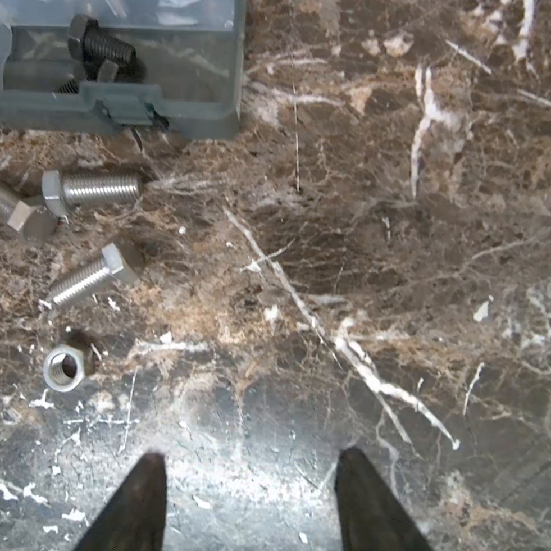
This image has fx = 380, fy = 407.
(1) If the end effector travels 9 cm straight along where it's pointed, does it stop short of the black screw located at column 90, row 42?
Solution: yes
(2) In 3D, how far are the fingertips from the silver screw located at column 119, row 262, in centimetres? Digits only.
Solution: 13.2
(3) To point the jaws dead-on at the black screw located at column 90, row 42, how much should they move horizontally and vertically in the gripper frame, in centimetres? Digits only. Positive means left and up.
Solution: (9.2, 9.3)
